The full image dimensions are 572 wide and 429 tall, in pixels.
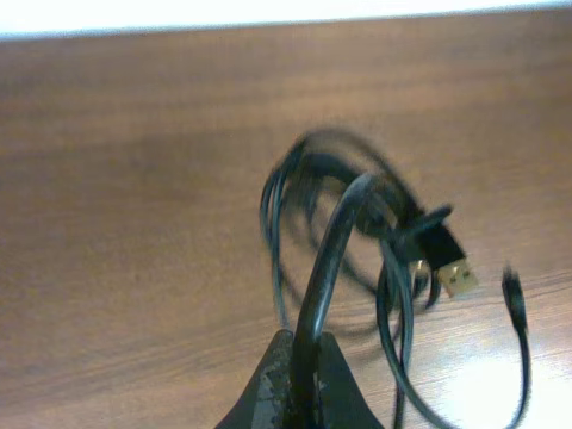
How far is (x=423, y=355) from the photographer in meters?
0.45

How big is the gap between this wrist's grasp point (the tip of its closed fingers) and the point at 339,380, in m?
0.03

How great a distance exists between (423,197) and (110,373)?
0.41 meters

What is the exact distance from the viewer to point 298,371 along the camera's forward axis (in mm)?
75

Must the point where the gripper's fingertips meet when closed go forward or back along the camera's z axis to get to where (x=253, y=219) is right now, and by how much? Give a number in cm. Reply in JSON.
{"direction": "forward", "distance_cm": 36.8}

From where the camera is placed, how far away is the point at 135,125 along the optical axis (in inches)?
18.73

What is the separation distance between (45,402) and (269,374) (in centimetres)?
44.5

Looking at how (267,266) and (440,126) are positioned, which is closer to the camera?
(267,266)

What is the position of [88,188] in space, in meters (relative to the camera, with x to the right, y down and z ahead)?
(-0.225, -0.029, 0.456)

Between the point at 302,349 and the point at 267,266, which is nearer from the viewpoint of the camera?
the point at 302,349

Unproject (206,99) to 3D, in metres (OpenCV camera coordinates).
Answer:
(-0.098, -0.144, 0.490)

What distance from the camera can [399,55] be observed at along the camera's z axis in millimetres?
528

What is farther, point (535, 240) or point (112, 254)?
point (535, 240)

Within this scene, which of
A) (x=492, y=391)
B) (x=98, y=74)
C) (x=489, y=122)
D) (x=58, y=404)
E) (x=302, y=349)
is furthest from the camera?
(x=489, y=122)

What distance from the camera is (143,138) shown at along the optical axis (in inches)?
18.63

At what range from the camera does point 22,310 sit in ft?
1.39

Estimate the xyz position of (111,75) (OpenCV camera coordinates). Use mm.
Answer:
(-213, -170, 486)

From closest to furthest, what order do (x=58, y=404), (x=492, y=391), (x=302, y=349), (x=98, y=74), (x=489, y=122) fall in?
(x=302, y=349) → (x=58, y=404) → (x=492, y=391) → (x=98, y=74) → (x=489, y=122)

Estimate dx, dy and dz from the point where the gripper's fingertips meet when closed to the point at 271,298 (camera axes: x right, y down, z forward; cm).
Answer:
(-2.2, 6.2, 35.1)

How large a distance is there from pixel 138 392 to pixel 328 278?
0.40 meters

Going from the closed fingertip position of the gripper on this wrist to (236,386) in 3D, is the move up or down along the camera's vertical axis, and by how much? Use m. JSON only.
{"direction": "down", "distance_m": 0.154}

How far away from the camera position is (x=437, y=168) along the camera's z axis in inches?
19.56

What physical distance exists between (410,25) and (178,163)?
1.239 ft

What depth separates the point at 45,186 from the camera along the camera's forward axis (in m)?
0.45

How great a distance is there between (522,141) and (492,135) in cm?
4.5

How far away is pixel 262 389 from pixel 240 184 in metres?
0.41

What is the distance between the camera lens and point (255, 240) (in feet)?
1.50
